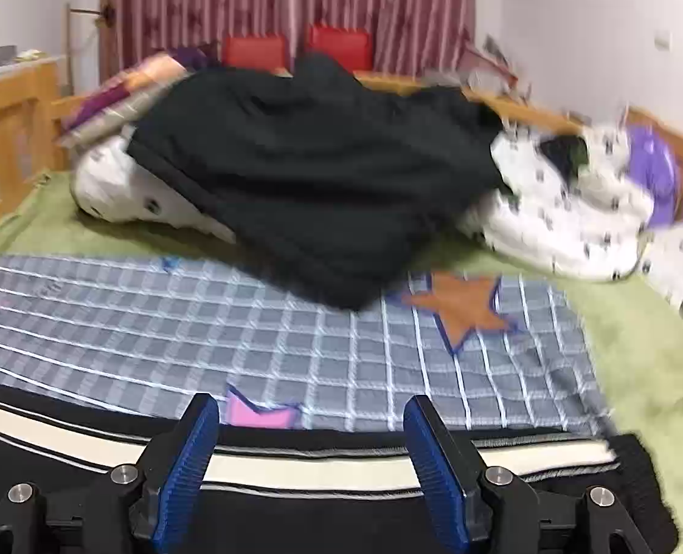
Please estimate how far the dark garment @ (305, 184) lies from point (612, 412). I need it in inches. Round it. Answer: They're about 19 in apart.
